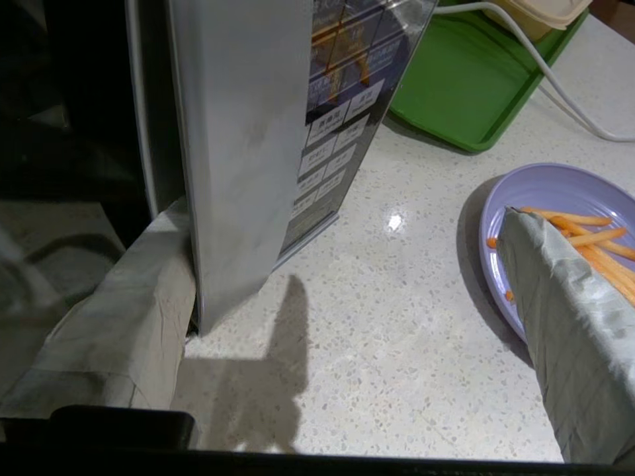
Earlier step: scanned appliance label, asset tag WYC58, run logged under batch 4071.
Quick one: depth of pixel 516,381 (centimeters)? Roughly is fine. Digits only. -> 29
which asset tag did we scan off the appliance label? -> WYC58
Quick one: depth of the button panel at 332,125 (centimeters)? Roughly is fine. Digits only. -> 17
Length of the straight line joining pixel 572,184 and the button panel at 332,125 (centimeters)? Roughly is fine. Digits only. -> 29
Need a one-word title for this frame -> Kitchen
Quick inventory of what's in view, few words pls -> open appliance door, plate of fries, green tray, white cable, gripper fingers
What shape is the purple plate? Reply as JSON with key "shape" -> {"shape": "round"}
